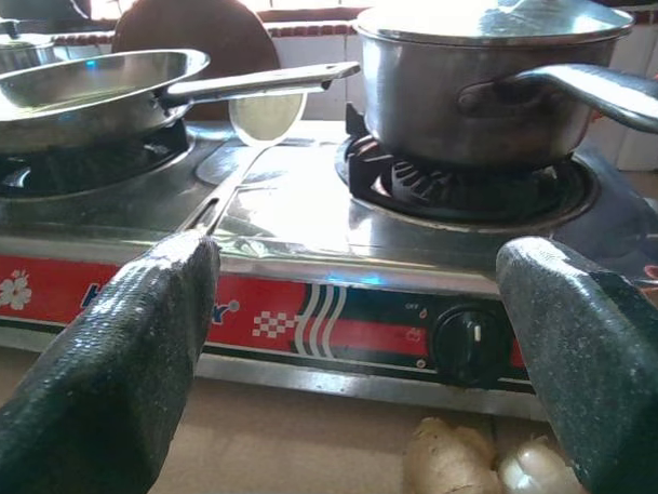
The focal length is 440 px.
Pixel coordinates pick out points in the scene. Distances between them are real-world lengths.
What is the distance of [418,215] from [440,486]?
176 mm

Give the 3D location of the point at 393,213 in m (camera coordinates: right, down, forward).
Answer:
(0.048, -0.026, 0.331)

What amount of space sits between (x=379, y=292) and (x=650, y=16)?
0.517 meters

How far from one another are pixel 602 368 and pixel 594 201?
321 mm

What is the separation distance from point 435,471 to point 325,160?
0.977ft

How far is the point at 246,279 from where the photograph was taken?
0.928 ft

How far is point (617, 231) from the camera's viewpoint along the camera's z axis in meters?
0.300

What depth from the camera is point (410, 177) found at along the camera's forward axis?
348 millimetres

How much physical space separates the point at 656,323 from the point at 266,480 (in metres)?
0.249

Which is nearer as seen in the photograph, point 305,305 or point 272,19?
point 305,305

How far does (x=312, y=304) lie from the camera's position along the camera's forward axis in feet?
0.912

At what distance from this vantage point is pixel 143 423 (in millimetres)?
64

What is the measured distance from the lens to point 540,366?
0.277 ft

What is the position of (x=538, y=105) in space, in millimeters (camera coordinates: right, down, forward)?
(136, -92, 282)

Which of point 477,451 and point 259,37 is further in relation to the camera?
point 259,37

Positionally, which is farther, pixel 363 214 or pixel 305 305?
pixel 363 214

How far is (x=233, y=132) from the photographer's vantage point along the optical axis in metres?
0.535

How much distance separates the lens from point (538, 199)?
32.7 cm

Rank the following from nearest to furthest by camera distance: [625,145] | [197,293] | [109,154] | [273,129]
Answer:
1. [197,293]
2. [109,154]
3. [273,129]
4. [625,145]

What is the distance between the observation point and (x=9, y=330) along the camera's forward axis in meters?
0.326

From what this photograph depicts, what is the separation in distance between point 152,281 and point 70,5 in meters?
0.916

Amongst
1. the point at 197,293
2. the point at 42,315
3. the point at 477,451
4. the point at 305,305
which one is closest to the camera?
the point at 197,293

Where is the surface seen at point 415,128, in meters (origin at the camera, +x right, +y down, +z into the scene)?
(0.063, -0.088, 0.321)
